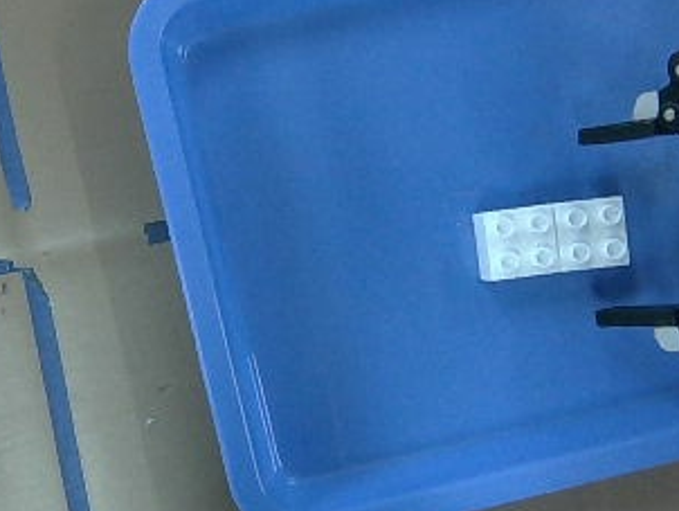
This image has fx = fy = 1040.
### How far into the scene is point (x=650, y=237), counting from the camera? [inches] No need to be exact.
~20 inches.

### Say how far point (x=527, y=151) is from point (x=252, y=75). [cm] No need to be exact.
~14 centimeters.

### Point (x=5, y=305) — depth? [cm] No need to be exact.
~48 centimeters.

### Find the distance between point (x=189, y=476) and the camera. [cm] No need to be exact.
~49 centimeters.

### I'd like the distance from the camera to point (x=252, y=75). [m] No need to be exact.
~0.49 meters.

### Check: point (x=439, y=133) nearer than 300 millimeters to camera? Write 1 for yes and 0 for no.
0

